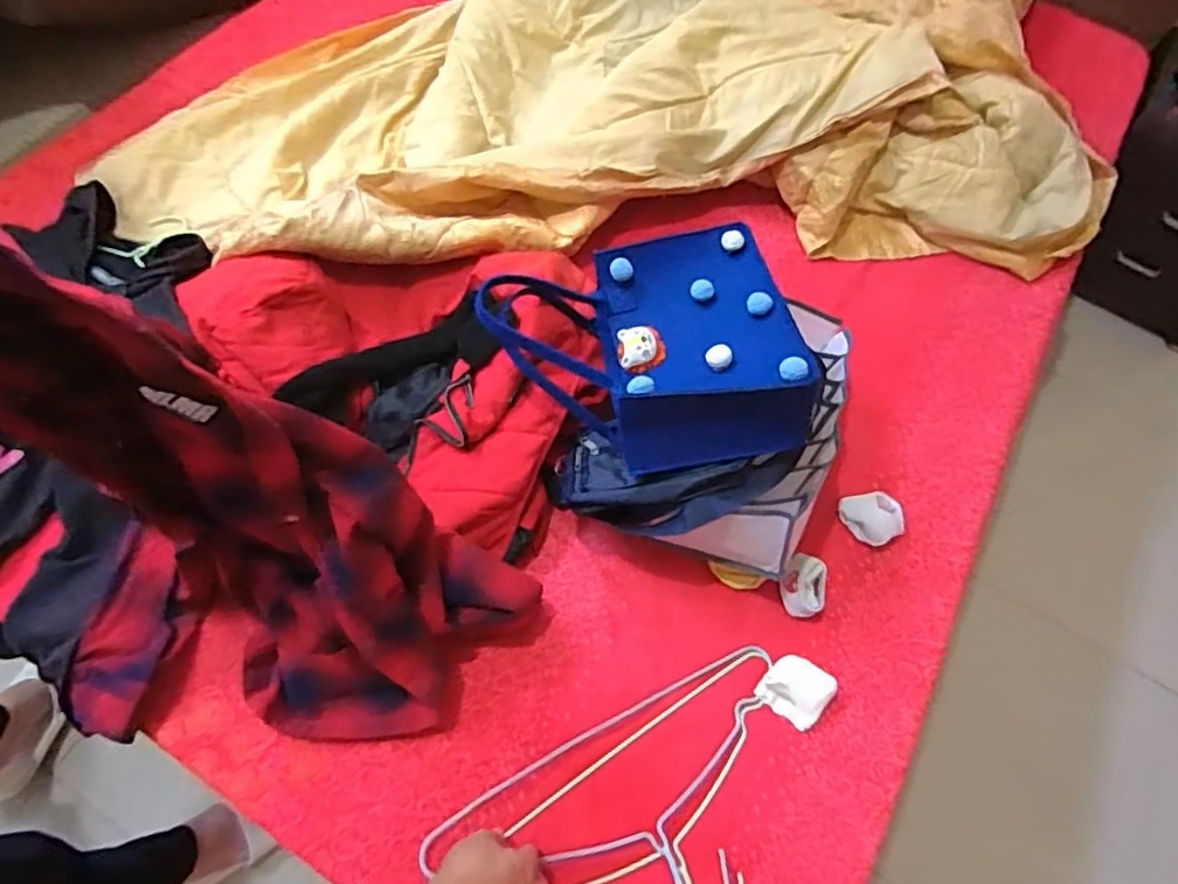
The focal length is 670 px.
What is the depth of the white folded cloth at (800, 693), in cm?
78.0
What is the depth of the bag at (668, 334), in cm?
77.6
